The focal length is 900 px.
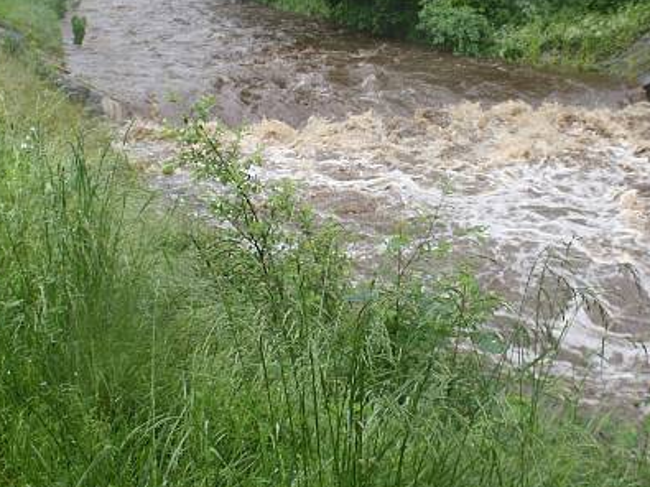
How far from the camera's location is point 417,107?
14.5m

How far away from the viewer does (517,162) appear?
1125 cm

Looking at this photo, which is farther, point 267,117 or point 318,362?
point 267,117

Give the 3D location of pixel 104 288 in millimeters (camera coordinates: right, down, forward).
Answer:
(-1032, 208, 4311)

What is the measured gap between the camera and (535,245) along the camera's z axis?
27.2 feet

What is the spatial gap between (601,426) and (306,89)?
12.2 m

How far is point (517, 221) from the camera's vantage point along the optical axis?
899cm

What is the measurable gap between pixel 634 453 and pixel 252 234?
7.27 feet

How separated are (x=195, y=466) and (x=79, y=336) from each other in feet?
3.25

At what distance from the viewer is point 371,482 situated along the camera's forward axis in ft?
9.65

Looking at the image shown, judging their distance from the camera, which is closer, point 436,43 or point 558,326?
point 558,326

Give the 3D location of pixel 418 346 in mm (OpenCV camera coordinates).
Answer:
(481, 521, 4604)

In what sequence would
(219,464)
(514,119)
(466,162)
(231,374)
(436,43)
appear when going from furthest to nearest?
(436,43) > (514,119) > (466,162) > (231,374) > (219,464)

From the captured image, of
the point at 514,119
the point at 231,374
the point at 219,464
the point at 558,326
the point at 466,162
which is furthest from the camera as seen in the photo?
the point at 514,119

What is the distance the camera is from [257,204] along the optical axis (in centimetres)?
875

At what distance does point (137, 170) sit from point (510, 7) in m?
15.7

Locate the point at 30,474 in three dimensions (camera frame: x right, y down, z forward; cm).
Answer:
(-109, 85, 346)

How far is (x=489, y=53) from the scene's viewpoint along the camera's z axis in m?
19.6

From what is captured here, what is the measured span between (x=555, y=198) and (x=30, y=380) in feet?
23.0

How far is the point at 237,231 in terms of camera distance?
5181 millimetres

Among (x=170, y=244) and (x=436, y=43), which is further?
(x=436, y=43)

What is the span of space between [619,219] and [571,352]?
3.14 metres

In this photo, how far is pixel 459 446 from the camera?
125 inches
